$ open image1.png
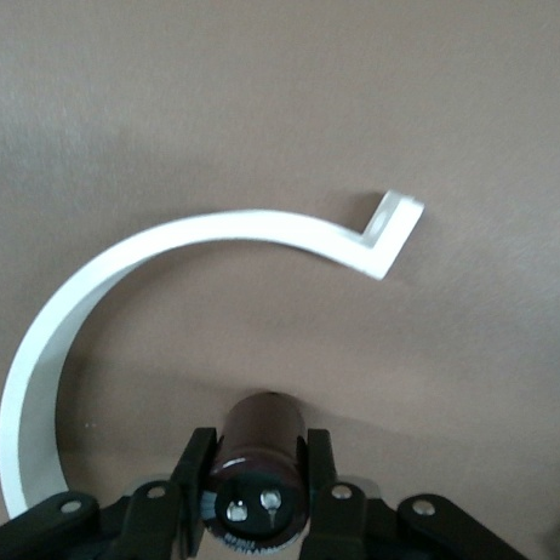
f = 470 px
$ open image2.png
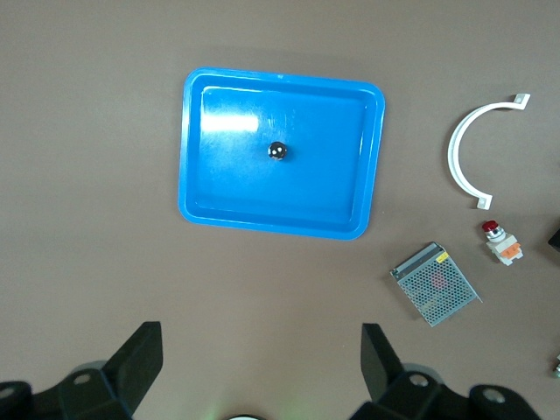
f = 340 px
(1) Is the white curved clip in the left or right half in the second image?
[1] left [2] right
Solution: [2]
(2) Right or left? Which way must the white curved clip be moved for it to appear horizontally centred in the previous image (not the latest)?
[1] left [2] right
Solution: [2]
